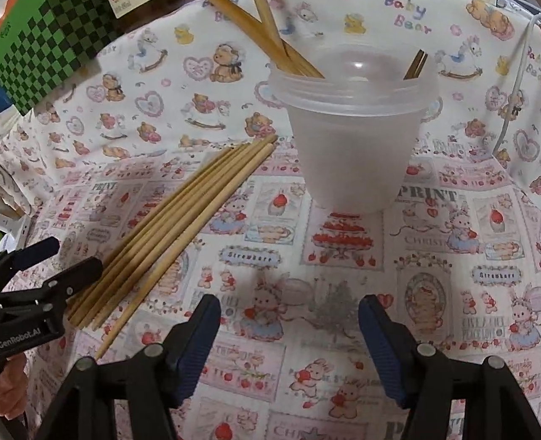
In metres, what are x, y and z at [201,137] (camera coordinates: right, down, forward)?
(-0.074, -0.088, 0.260)

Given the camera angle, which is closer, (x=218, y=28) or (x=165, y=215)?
(x=218, y=28)

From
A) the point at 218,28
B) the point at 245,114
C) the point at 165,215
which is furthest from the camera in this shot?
the point at 245,114

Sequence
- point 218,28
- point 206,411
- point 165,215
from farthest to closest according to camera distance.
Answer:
1. point 165,215
2. point 218,28
3. point 206,411

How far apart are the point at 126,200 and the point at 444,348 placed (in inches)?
11.87

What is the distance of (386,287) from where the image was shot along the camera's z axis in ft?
0.46

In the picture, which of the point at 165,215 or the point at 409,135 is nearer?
the point at 409,135

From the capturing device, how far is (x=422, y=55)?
0.11m

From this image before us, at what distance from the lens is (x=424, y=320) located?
0.397 ft

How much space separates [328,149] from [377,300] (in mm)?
80

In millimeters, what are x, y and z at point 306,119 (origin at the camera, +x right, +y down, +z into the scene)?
(17, -50, 119)

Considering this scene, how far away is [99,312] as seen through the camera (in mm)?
170

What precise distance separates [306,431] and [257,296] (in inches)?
3.43

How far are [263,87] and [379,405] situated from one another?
0.794ft

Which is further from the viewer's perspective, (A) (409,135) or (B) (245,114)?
(B) (245,114)

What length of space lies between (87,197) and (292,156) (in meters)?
0.27

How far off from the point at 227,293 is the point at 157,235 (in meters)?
0.08

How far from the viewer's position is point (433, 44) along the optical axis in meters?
0.13

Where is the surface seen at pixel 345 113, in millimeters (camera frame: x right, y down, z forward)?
(31, -46, 102)

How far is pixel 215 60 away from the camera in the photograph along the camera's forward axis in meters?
0.18

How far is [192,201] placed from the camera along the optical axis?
0.685ft

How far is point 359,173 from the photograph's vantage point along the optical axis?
14.0 centimetres

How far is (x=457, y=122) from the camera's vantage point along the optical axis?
178 mm
